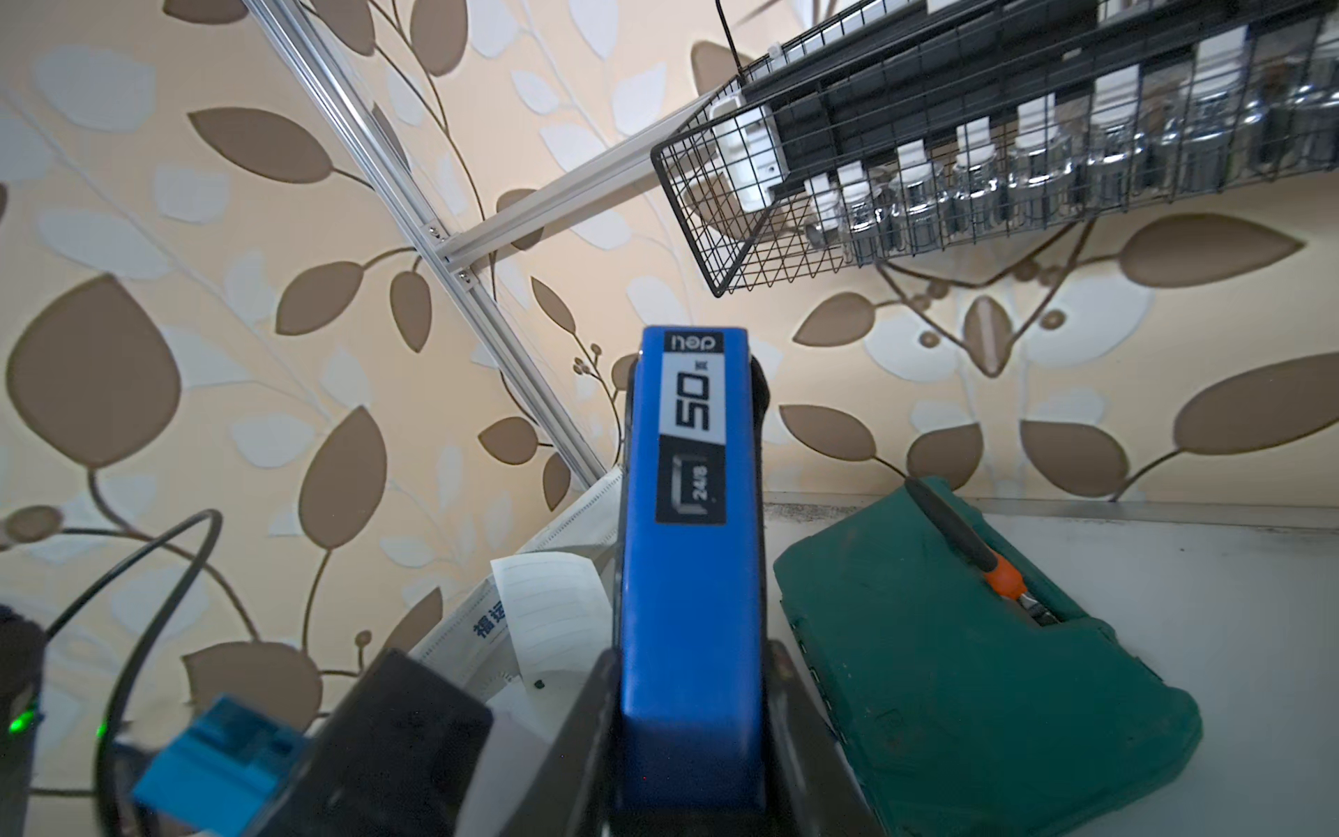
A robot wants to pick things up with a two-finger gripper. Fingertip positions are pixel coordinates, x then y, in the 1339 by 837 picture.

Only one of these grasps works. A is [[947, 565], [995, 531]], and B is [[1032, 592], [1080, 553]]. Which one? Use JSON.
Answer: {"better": "A", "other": "misses"}

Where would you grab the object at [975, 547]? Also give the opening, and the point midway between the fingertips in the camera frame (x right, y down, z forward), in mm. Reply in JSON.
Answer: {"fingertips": [[920, 550], [954, 494]], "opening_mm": 61, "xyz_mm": [212, 86, 388]}

